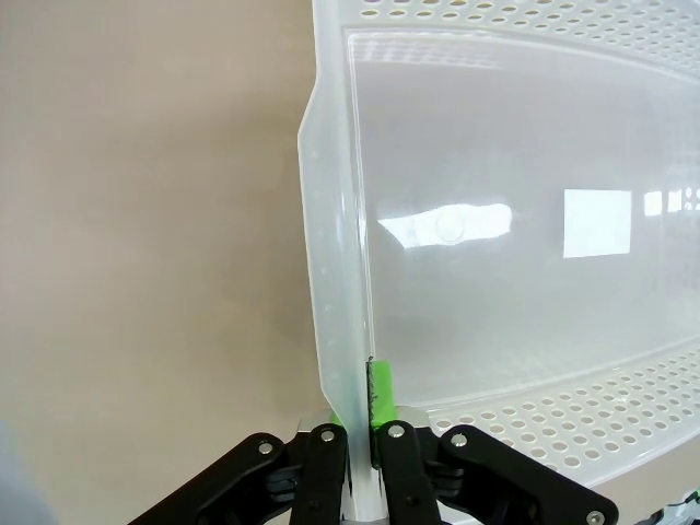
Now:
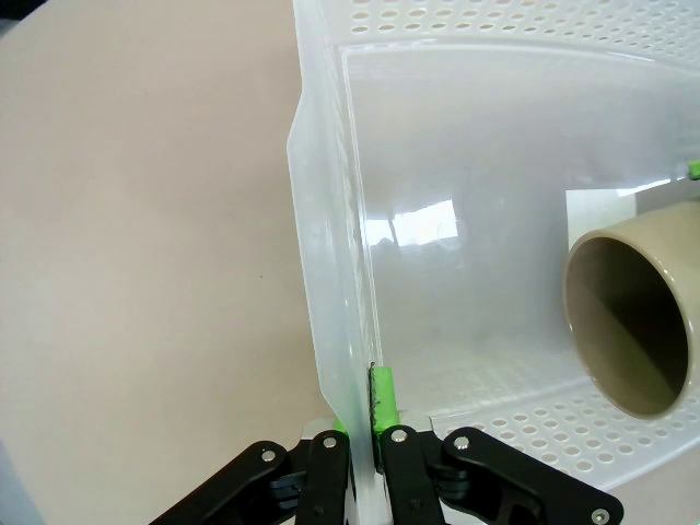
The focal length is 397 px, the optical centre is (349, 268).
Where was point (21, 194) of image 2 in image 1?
[126, 160]
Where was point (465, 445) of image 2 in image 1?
on the gripper
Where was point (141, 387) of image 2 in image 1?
hidden
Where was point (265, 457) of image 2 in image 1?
on the gripper
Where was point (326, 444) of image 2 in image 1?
on the gripper
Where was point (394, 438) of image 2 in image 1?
on the gripper
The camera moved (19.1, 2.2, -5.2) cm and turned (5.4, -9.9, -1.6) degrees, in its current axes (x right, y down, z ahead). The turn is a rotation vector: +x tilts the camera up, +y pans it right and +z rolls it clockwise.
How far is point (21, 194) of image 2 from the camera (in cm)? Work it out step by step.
Same point in image 1: (126, 160)
Lens distortion: too large to triangulate
Estimated depth: about 23.9 cm
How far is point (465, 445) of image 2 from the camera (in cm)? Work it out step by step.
Same point in image 1: it moves with the camera, so can't triangulate
Estimated depth: about 9.3 cm
